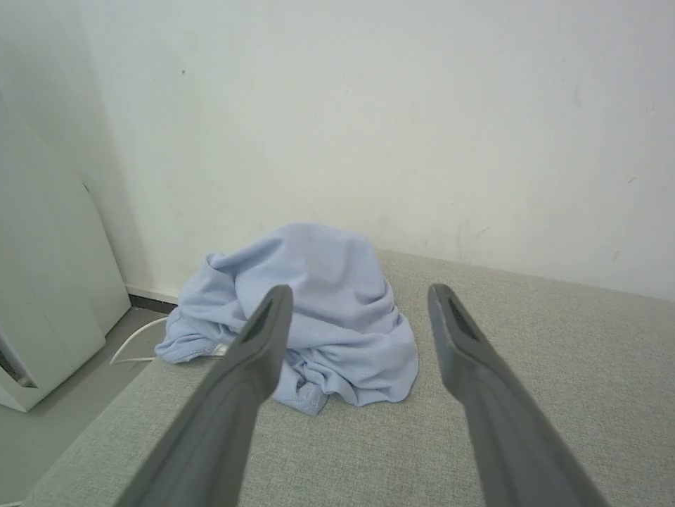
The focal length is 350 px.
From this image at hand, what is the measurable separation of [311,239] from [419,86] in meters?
0.34

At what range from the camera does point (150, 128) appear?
2.291ft

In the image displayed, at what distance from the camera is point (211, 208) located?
759 millimetres

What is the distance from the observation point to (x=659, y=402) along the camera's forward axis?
0.822 feet

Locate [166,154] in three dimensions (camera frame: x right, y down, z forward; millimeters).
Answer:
(-341, -198, 718)

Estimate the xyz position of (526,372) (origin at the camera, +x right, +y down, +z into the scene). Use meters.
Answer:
(0.161, 0.103, 0.284)

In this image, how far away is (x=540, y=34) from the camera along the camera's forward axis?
42.6cm

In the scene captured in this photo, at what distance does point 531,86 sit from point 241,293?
47.6cm

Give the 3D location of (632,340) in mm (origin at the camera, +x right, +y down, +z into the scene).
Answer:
(294, 88, 316)

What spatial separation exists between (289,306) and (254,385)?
25mm

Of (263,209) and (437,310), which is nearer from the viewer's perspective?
(437,310)

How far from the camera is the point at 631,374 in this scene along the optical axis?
0.905 feet

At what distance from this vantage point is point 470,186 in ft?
1.84

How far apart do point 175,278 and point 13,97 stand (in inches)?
20.10

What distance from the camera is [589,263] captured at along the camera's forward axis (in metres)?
0.56

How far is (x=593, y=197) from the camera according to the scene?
506 mm

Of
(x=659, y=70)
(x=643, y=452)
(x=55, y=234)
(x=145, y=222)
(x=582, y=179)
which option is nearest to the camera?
(x=643, y=452)

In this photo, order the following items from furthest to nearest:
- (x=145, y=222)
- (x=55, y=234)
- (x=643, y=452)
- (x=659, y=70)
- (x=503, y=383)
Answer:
(x=145, y=222) > (x=55, y=234) > (x=659, y=70) > (x=643, y=452) > (x=503, y=383)

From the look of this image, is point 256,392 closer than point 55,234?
Yes

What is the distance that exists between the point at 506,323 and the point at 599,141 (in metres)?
0.34

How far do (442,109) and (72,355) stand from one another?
0.88m

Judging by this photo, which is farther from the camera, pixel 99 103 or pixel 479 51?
pixel 99 103

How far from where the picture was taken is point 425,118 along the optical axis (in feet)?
1.74
